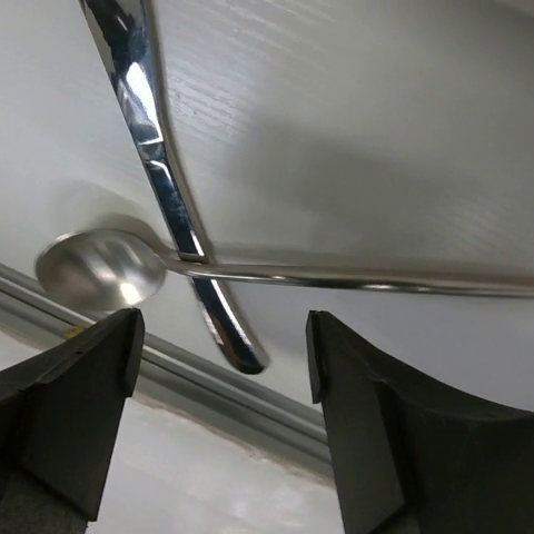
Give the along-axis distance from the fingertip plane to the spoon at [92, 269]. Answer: roughly 30mm
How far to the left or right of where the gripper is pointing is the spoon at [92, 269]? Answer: left 54mm
